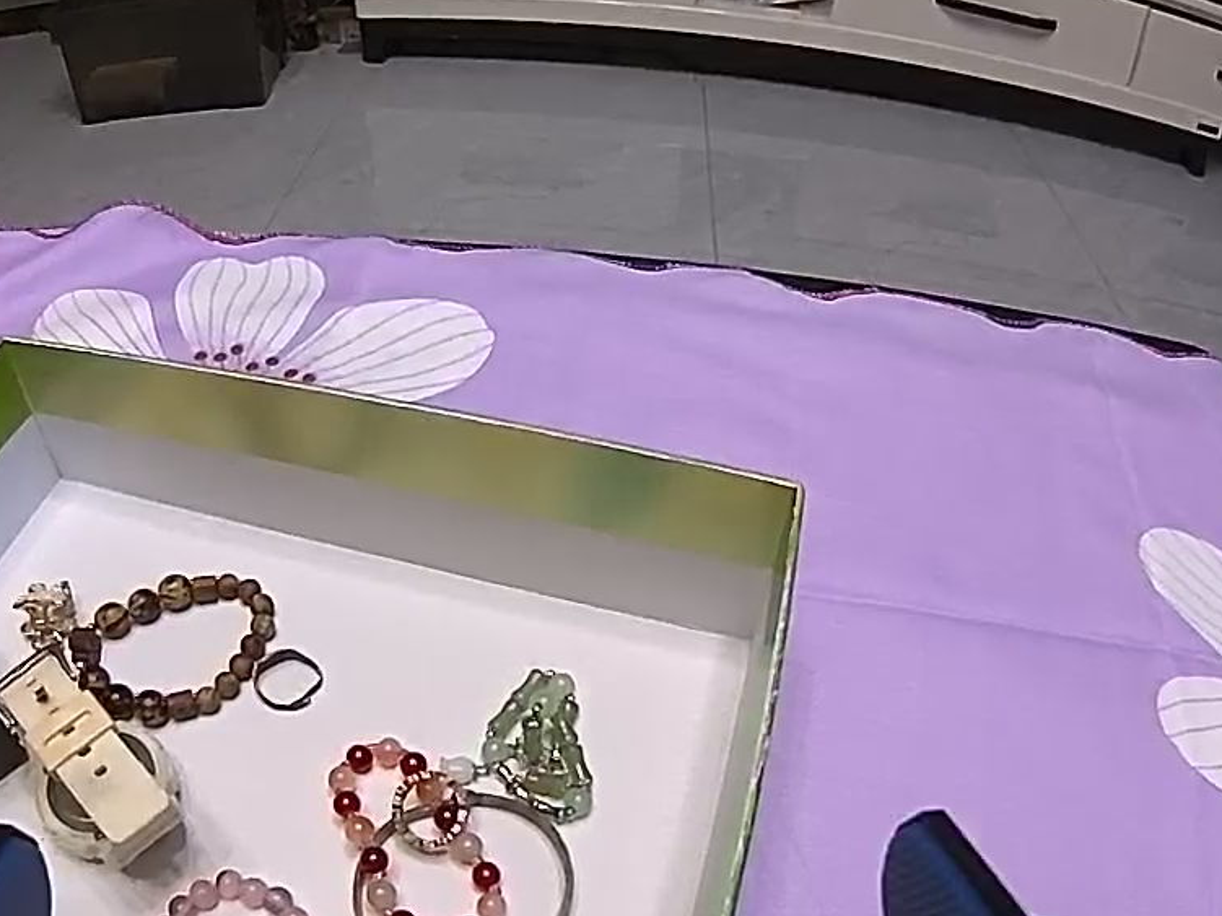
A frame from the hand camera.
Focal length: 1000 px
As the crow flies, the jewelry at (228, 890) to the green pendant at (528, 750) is 9.5 centimeters.
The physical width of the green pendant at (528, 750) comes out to 3.0 centimeters.
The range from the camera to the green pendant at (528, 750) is 28.7 centimeters.
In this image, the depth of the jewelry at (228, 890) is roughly 26.3 centimeters.
